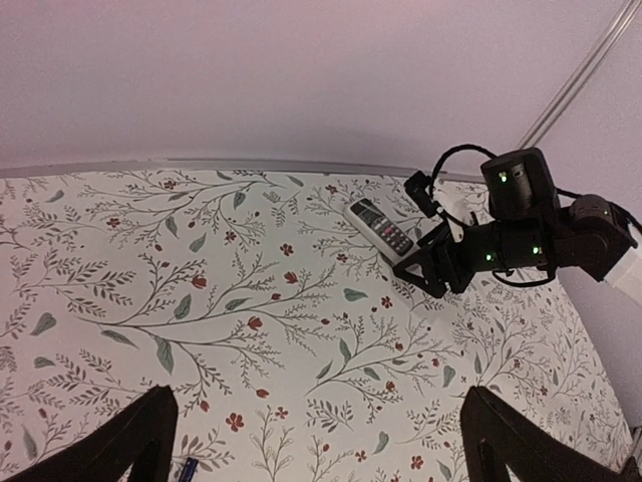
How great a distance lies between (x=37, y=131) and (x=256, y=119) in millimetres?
309

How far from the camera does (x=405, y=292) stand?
0.45m

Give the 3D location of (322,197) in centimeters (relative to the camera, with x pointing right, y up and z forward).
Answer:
(0.7, 5.6, 50.1)

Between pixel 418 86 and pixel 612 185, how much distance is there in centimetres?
49.6

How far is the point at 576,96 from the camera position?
1.959 ft

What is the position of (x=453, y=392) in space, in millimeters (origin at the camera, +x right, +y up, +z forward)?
(169, -194, 373)

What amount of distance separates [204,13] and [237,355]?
0.37 meters

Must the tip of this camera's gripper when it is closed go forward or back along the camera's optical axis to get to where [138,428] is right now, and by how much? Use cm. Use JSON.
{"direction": "back", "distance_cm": 2.2}

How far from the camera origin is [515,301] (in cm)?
52.3

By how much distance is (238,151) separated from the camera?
49.9 cm

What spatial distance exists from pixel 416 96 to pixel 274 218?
0.31 m

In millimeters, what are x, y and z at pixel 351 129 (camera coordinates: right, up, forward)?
(55, 174, 540)

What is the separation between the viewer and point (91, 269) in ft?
1.01

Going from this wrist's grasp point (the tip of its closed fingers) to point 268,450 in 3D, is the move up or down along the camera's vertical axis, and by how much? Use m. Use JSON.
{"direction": "down", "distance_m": 0.143}

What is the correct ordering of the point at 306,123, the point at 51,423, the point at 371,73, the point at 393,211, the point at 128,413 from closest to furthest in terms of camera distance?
the point at 128,413
the point at 51,423
the point at 371,73
the point at 306,123
the point at 393,211

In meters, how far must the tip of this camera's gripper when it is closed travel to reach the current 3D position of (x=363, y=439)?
0.27

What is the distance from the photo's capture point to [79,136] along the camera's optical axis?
1.203 ft

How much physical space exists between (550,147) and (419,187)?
0.56 metres

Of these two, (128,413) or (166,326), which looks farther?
(166,326)

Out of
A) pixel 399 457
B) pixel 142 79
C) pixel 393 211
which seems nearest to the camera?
pixel 399 457

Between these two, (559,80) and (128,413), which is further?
(559,80)

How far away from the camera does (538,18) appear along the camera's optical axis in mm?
431

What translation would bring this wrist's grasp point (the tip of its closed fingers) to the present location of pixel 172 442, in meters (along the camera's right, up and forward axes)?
(-0.047, -0.013, -0.004)

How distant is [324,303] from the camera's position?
1.279 ft

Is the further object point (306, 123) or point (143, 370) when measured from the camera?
point (306, 123)

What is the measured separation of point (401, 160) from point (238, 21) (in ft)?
1.37

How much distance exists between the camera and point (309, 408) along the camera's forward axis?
0.31 m
